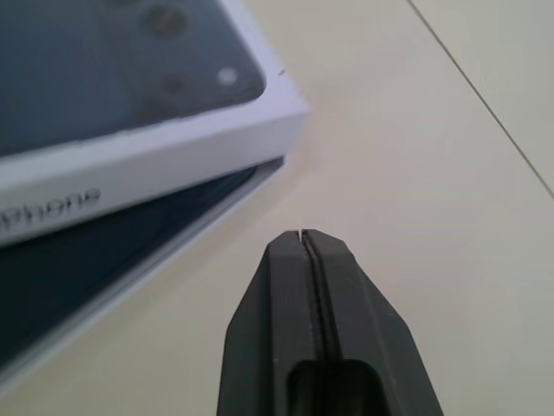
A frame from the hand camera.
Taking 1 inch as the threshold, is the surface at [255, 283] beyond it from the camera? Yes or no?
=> Yes.
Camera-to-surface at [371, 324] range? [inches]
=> 2.5 inches.
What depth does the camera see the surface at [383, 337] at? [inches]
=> 2.5 inches.
